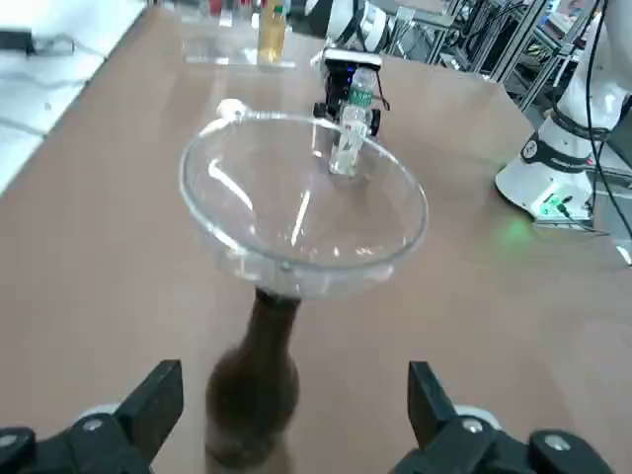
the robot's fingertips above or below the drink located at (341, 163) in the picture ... below
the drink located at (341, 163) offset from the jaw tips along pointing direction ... 0.088 m
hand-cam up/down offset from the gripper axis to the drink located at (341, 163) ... up 0.088 m
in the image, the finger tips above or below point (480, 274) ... below
